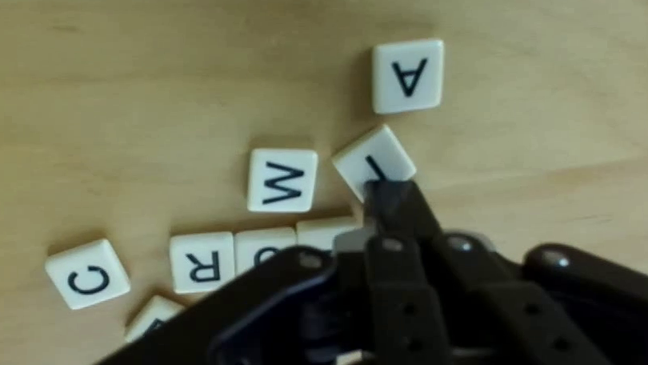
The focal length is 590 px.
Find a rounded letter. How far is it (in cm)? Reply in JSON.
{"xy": [259, 242], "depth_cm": 17.2}
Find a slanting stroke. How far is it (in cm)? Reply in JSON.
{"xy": [370, 160], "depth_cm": 16.6}
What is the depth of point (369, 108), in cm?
16.3
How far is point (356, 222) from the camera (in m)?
0.178
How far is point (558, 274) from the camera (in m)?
0.116
